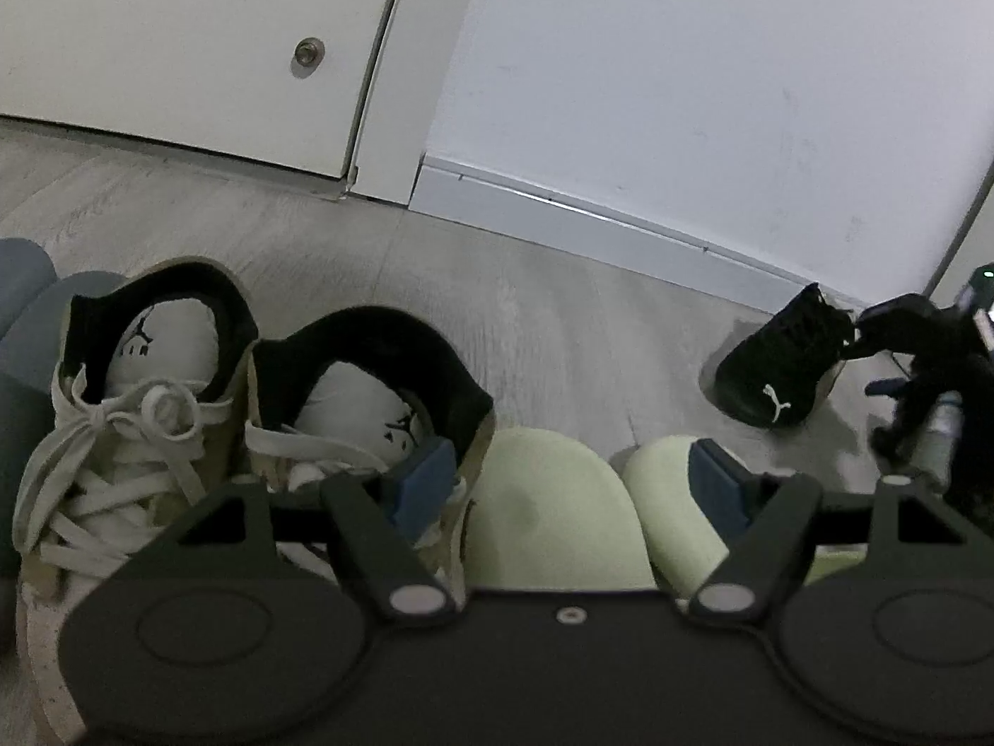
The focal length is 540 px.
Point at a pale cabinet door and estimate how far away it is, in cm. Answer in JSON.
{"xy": [176, 4], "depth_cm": 36.8}
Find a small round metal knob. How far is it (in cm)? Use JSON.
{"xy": [307, 54], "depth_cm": 43.3}
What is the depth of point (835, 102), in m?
0.535
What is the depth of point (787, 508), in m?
0.085
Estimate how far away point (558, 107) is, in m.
0.513
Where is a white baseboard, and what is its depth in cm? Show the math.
Position in the image: (600, 223)
Opposite edges: (603, 262), (617, 212)
Apparent size = √((617 - 603)² + (262 - 212)²) = 52 px
Real size ≈ 5.8 cm
Distance from the camera = focal length · real size / apparent size = 540 · 5.8 / 52 = 60.2 cm
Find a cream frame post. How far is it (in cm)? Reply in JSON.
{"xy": [416, 39], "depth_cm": 44.7}
